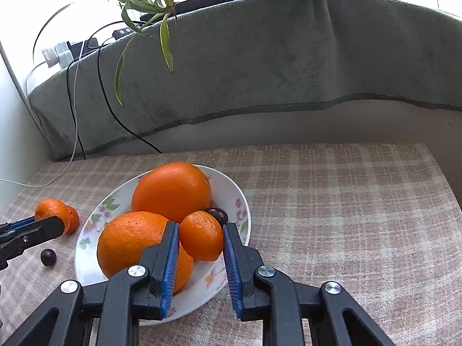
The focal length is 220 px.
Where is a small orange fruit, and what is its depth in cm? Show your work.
Location: (201, 235)
Opposite edges: (200, 210), (202, 261)
Size in the image = √((202 − 200)² + (261 − 210)²) = 51 px
Real size ≈ 2.8 cm
Depth = focal length × real size / size in the image = 220 × 2.8 / 51 = 12.1 cm
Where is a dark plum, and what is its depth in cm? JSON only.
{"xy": [49, 257], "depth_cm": 22.7}
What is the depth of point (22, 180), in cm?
45.0
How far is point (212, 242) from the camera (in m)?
0.111
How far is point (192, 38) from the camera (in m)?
0.258
